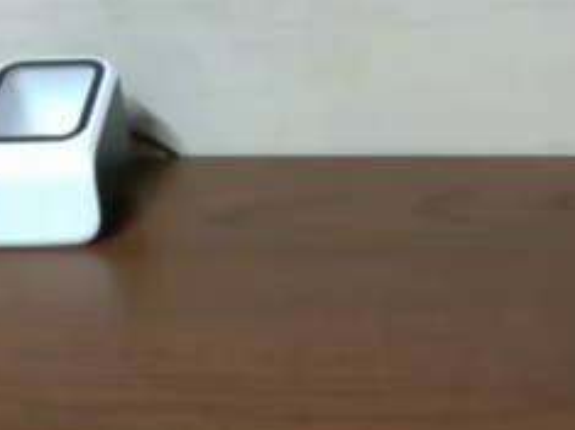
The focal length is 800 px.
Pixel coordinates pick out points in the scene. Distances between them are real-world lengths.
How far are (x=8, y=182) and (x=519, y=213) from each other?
0.32 meters

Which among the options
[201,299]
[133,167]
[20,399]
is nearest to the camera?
[20,399]

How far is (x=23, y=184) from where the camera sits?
1.628 ft

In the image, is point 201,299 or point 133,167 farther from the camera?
point 133,167

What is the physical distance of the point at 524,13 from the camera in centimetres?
54.6

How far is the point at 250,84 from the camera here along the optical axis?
1.967 ft

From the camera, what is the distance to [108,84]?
54.0cm

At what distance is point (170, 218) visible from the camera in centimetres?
54.1

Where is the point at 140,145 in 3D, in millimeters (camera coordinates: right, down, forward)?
(-109, -52, 637)

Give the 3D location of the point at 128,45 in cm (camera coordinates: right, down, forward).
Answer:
(-11.0, -12.0, 60.0)

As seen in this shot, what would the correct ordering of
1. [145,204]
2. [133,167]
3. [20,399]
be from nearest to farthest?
[20,399] < [145,204] < [133,167]

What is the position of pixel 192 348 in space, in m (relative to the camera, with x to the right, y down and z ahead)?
(-0.047, 0.068, 0.412)

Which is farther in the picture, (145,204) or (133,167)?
(133,167)

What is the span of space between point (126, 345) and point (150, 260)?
0.09m

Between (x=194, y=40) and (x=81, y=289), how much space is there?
0.21m

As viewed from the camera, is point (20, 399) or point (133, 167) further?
point (133, 167)

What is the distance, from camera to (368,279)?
453 millimetres

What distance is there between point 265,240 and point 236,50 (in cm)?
15.9

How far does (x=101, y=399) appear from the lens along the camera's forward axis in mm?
384

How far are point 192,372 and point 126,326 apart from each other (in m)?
0.06

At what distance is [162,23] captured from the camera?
0.59 m

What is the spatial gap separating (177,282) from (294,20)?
0.704 feet

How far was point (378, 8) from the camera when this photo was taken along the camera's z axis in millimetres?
560
